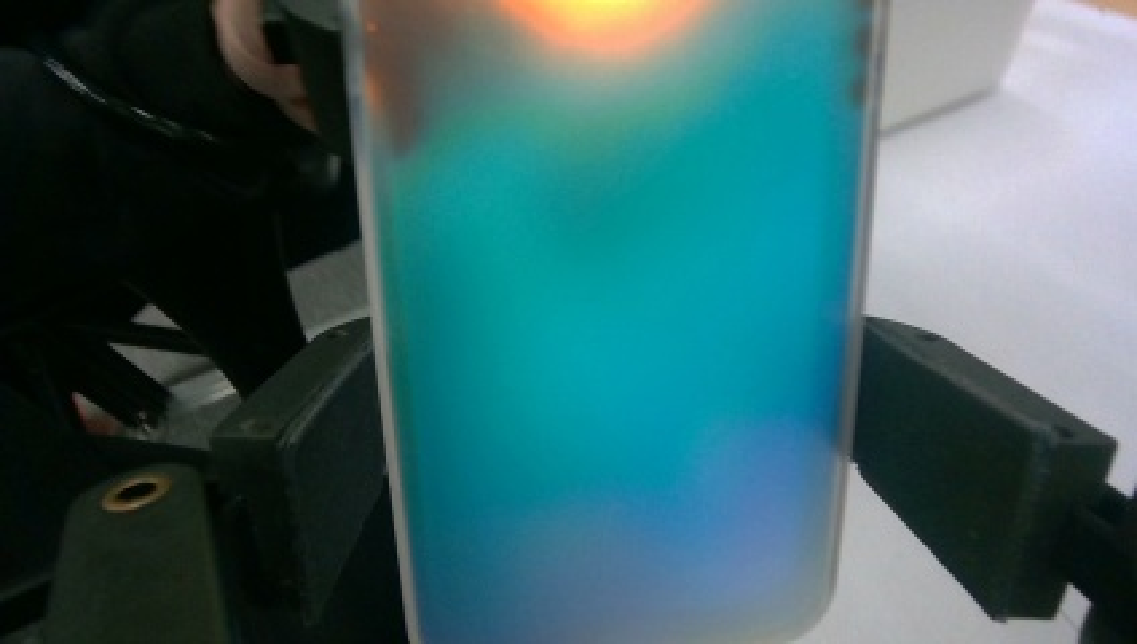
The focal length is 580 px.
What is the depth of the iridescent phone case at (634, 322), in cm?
7.9
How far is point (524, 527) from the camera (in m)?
0.08
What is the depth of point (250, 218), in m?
0.40
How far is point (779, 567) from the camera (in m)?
0.08
